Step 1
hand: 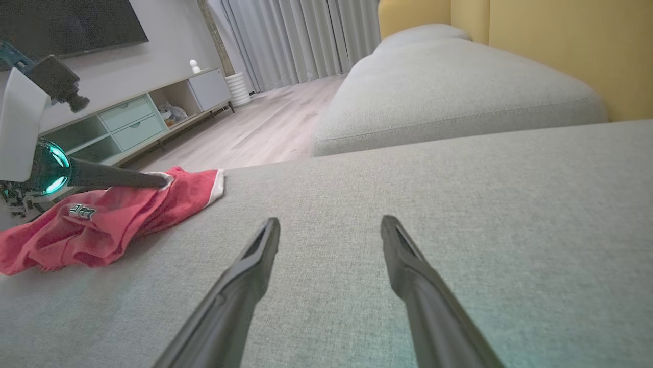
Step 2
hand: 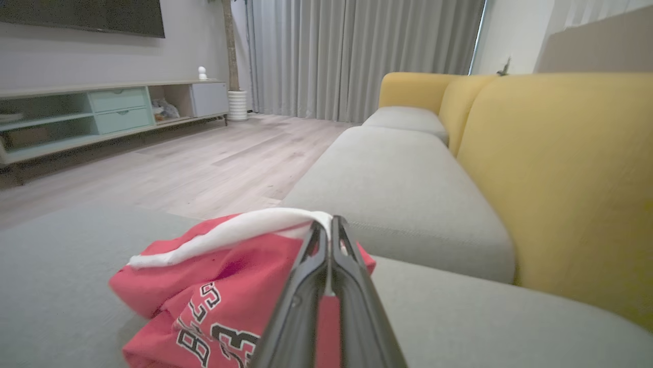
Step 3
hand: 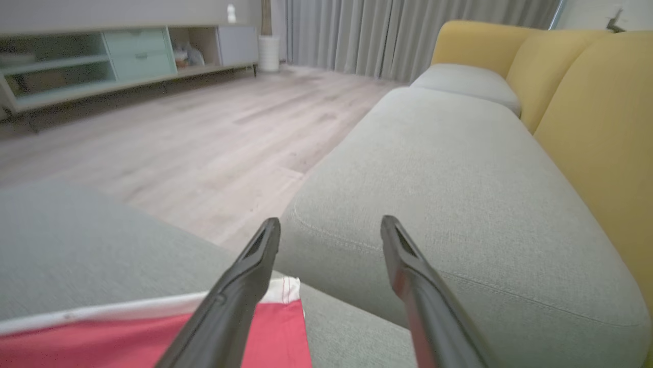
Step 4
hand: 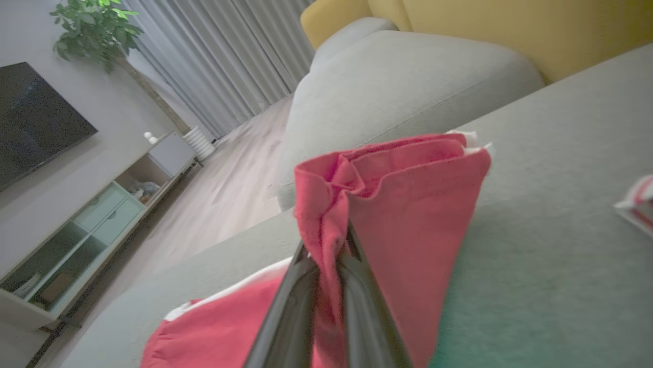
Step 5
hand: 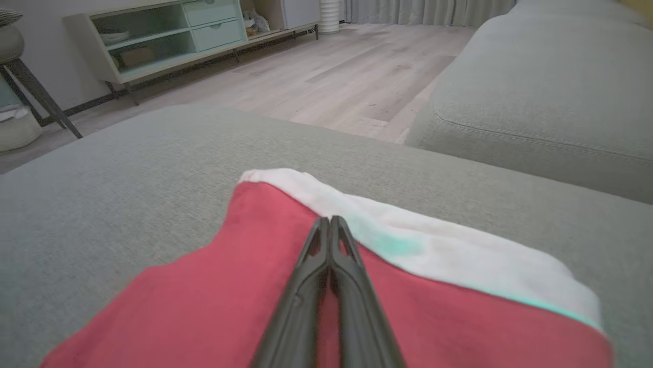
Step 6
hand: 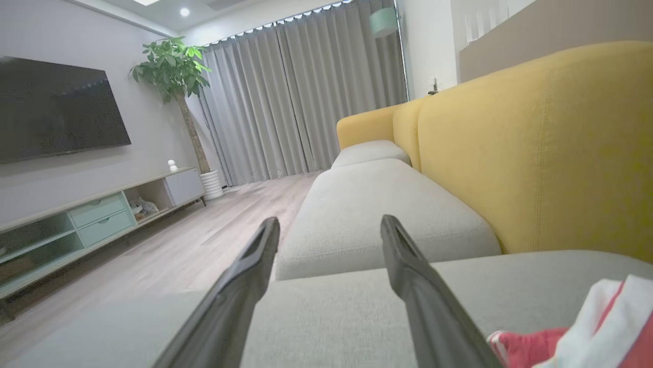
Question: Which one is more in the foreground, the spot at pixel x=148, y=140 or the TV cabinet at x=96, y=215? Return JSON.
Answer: {"value": "TV cabinet at x=96, y=215"}

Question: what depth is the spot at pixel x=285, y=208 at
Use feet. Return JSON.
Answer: {"value_ft": 7.3}

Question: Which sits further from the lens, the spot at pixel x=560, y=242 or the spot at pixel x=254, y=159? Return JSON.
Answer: {"value": "spot at pixel x=254, y=159"}

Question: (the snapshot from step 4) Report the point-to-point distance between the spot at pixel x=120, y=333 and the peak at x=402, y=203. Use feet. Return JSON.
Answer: {"value_ft": 1.4}

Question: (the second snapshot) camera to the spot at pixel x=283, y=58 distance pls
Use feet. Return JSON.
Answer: {"value_ft": 11.5}

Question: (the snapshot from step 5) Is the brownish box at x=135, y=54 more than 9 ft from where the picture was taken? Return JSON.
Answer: {"value": false}

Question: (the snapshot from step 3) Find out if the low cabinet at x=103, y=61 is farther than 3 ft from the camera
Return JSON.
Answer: {"value": true}

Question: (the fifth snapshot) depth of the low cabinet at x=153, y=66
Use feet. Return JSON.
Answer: {"value_ft": 5.1}

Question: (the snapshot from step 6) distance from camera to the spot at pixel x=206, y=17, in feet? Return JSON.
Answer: {"value_ft": 10.5}

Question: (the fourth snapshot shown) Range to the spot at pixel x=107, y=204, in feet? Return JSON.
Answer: {"value_ft": 6.0}

